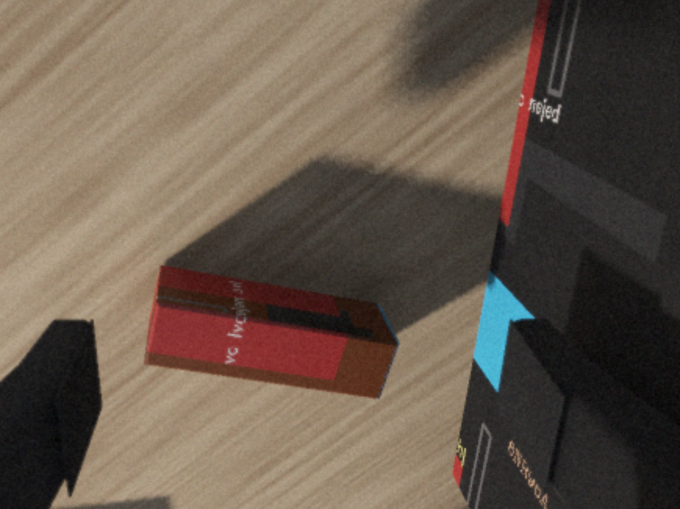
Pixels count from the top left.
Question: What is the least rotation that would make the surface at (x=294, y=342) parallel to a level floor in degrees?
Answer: 0

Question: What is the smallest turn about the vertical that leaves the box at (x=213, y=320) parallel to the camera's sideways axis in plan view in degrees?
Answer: 16

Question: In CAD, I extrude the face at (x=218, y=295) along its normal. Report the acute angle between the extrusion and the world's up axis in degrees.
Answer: 90

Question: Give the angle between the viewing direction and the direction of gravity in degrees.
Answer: 26

